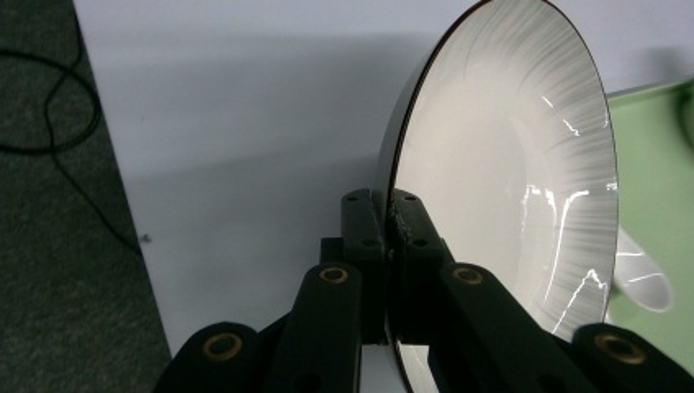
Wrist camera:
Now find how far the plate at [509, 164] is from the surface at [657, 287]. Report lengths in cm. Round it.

My estimate is 20 cm.

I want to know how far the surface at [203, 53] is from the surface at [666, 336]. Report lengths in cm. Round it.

Roughly 38 cm.

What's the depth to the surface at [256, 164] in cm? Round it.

Looks like 18 cm.

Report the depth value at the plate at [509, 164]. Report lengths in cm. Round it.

20 cm.

